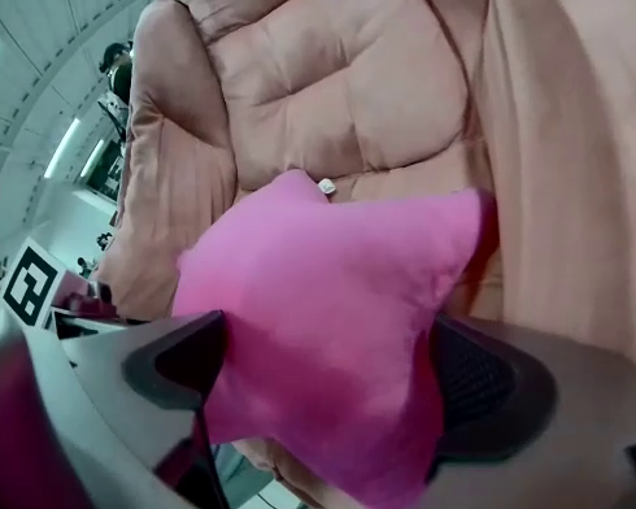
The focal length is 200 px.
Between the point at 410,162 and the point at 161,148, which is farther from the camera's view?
the point at 161,148

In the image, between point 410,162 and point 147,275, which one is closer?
point 410,162

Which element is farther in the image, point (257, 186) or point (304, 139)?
point (257, 186)

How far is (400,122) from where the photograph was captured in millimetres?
155

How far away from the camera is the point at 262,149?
26.7 cm

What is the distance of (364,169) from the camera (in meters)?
0.228

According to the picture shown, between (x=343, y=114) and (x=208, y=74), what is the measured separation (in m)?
0.269

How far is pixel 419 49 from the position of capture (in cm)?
10.5

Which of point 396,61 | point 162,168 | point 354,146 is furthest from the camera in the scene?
point 162,168

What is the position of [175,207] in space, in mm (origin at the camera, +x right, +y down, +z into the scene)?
(-221, -66, 260)

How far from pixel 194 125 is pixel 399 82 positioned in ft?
1.071

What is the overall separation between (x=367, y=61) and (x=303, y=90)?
0.118 meters

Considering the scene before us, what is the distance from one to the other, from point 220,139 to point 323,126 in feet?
0.652

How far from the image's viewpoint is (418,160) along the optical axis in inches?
6.64

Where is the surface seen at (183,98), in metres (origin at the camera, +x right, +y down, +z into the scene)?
(-0.234, -0.254, 0.230)

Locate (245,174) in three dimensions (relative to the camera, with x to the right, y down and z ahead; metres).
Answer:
(-0.122, -0.131, 0.299)

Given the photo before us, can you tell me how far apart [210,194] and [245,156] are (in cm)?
8.6

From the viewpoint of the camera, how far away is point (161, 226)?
0.249 meters

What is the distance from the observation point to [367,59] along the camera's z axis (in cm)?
14.0

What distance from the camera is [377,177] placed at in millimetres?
214

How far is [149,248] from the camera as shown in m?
0.239

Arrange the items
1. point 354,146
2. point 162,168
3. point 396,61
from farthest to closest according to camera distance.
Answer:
1. point 162,168
2. point 354,146
3. point 396,61

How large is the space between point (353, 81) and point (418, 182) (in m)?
0.140
